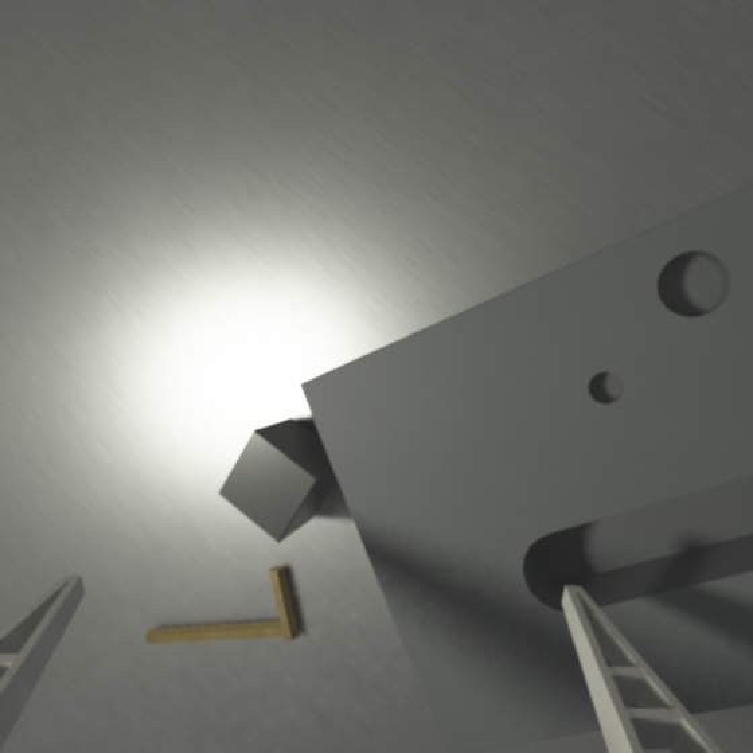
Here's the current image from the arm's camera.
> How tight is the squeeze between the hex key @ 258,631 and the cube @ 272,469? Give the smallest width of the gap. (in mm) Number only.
19
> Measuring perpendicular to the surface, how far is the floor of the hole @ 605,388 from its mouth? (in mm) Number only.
5
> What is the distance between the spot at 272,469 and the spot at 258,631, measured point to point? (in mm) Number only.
64
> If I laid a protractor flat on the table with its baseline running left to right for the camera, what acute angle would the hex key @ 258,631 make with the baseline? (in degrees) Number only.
13
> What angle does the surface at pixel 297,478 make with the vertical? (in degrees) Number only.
90
